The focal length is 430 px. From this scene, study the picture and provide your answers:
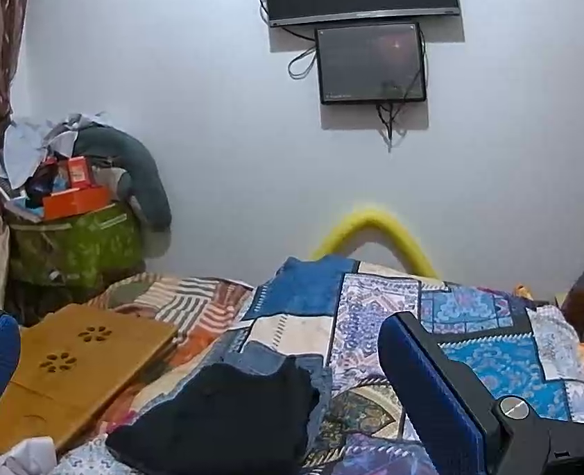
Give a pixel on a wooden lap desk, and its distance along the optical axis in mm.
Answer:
(78,378), 711 mm

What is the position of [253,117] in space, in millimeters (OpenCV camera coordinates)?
(-144, -472, 1639)

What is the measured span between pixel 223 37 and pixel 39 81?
3.433 ft

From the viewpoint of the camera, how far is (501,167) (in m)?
1.473

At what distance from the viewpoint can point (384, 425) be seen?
515mm

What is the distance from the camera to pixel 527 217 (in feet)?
4.918

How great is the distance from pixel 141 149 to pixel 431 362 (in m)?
1.725

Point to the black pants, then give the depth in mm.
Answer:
[226,423], 508 mm

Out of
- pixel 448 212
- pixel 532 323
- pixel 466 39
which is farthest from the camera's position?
pixel 448 212

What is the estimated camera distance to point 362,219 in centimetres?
163.0

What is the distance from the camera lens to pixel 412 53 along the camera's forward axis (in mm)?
1374

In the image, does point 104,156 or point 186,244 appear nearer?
point 104,156

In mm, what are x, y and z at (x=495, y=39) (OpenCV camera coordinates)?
(792, -684, 1341)

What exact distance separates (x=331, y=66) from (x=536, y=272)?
1.148 m

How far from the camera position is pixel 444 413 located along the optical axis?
95 mm

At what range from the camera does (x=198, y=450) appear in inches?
18.18

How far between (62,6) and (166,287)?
1.564 m

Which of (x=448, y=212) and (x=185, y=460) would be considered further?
(x=448, y=212)

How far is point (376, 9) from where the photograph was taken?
1.351m
